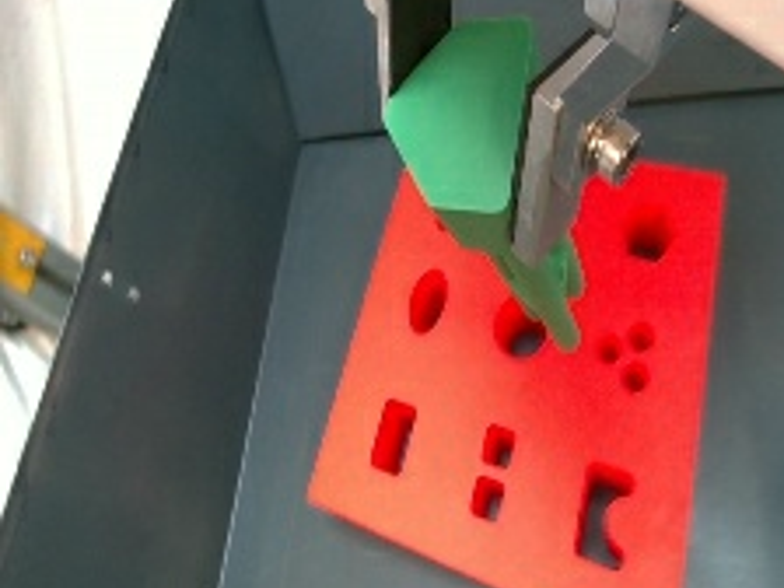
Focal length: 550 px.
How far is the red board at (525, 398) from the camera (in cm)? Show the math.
Physical size ≈ 22.7 cm
Opposite edges: (346, 379), (697, 418)
Size in the image = √((697 − 346)² + (418 − 379)²) = 353 px
Depth = focal length × physical size ÷ size in the image = 550 × 22.7 ÷ 353 = 35.4 cm
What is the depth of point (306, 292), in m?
0.485
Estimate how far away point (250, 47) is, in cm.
49.7
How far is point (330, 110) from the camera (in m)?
0.525
